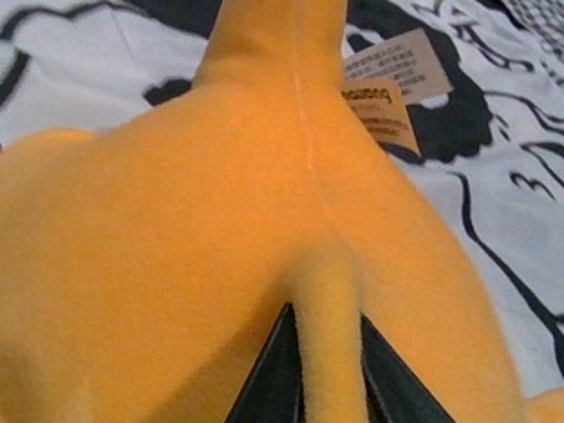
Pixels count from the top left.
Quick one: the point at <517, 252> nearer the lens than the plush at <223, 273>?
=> no
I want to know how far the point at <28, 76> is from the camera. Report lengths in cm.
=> 34.2
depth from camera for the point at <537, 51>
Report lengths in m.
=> 0.851
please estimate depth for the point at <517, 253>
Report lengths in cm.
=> 44.7
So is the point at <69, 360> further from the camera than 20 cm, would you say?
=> no
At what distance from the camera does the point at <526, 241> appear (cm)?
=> 46.3
